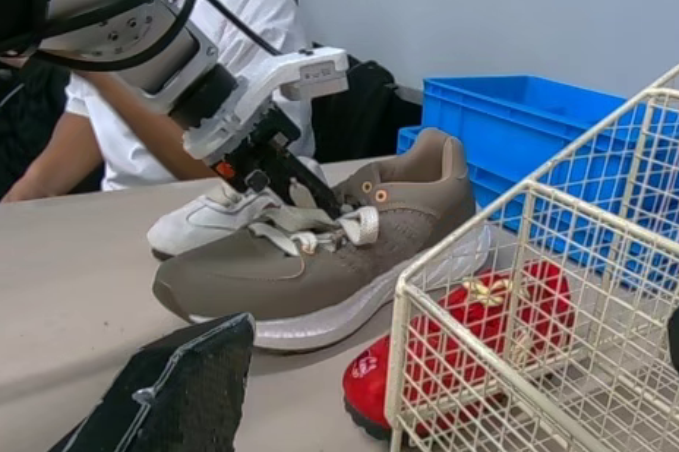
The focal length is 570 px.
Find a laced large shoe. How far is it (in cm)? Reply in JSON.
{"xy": [315, 275], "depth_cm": 36.0}
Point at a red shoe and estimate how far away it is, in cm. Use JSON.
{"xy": [480, 302], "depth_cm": 30.8}
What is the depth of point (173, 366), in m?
0.073
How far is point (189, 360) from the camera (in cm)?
7.6
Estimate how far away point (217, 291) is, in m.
0.345
